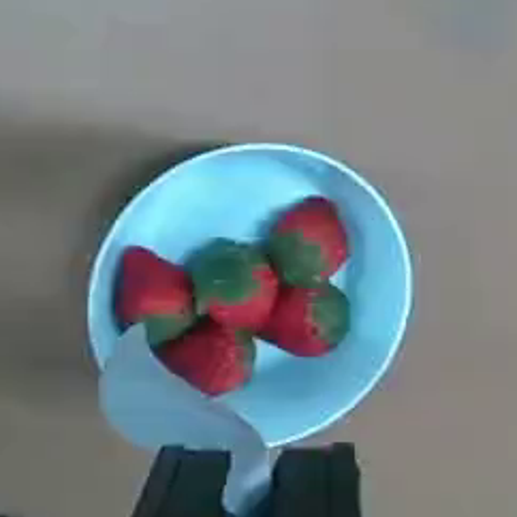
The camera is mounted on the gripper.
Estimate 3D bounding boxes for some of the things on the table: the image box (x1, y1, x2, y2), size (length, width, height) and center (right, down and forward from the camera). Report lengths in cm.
light blue bowl: [88, 143, 412, 446], [11.5, 10.4, 4.5], [0.0, 0.6, 32.5] cm

